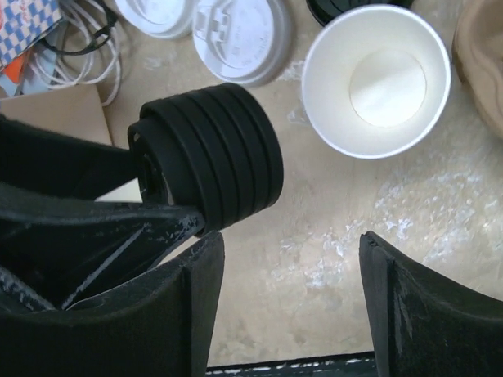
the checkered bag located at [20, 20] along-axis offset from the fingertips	0.304 m
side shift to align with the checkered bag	left by 0.293 m
